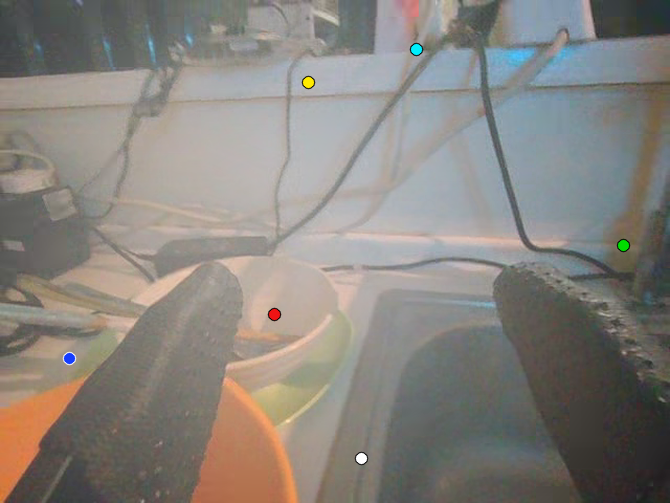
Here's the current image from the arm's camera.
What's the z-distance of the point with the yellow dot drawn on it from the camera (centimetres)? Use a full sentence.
The range from the camera to the point with the yellow dot drawn on it is 42.7 cm.
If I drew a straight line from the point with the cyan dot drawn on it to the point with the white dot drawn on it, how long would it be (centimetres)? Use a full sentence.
A string stretched from the point with the cyan dot drawn on it to the point with the white dot drawn on it would measure 34.6 cm.
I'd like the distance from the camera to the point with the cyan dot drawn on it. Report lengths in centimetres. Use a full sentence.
From where the picture was taken, the point with the cyan dot drawn on it is about 38.7 cm away.
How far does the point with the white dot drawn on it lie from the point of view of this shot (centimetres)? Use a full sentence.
From where the picture was taken, the point with the white dot drawn on it is about 27.0 cm away.
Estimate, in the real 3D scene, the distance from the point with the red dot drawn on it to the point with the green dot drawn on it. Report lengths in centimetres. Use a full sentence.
The Euclidean distance from the point with the red dot drawn on it to the point with the green dot drawn on it measures 35.1 cm.
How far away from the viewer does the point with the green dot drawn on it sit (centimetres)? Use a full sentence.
Along the camera's viewing axis, the point with the green dot drawn on it is 41.9 cm out.
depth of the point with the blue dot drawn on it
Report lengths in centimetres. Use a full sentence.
The depth of the point with the blue dot drawn on it is 38.1 cm.
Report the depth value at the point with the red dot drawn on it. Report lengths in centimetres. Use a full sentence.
The distance between the lens and the point with the red dot drawn on it is 37.1 cm.
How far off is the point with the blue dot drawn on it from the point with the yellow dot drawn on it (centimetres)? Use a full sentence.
The direct distance between the point with the yellow dot drawn on it and the point with the blue dot drawn on it works out to 34.5 cm.
